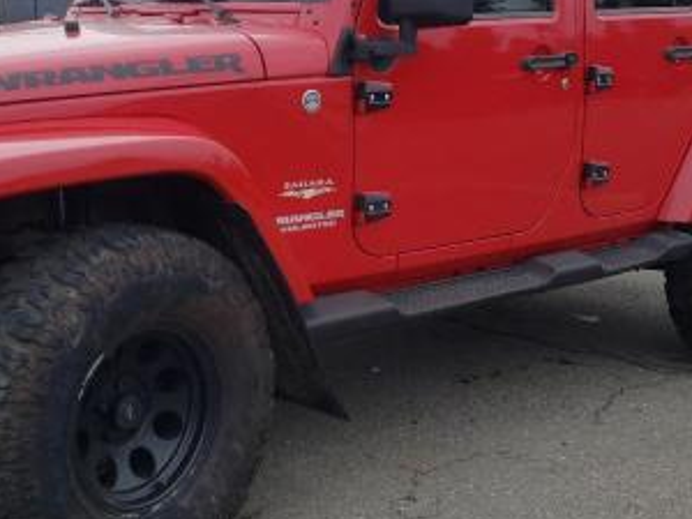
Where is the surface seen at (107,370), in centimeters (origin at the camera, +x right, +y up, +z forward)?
(-60, -28, 288)

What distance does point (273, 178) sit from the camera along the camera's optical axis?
10.6 feet

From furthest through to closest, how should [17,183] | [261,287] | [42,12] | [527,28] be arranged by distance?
1. [42,12]
2. [527,28]
3. [261,287]
4. [17,183]

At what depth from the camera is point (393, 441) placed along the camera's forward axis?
4.08 m

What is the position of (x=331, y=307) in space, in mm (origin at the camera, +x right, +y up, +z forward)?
(-46, -141, 3425)

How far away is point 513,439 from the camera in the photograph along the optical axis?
413 cm

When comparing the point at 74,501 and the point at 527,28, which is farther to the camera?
the point at 527,28

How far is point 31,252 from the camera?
2795mm

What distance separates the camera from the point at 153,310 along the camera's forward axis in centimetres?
282

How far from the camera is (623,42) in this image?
167 inches

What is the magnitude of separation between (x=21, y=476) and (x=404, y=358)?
2.59 meters

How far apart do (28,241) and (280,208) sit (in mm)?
728

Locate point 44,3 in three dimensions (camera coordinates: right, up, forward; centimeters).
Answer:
(-160, 136, 601)

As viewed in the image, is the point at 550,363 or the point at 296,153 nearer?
the point at 296,153

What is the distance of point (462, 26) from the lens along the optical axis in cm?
365

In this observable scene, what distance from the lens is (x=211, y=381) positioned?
3038 millimetres

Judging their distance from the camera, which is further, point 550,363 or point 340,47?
point 550,363

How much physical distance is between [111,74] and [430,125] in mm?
1108

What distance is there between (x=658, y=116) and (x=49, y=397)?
2.72 metres

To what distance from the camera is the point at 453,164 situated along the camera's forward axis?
373cm

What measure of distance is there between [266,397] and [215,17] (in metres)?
1.22

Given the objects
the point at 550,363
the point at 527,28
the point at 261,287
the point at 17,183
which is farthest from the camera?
the point at 550,363

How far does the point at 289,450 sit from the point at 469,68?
1.41 metres
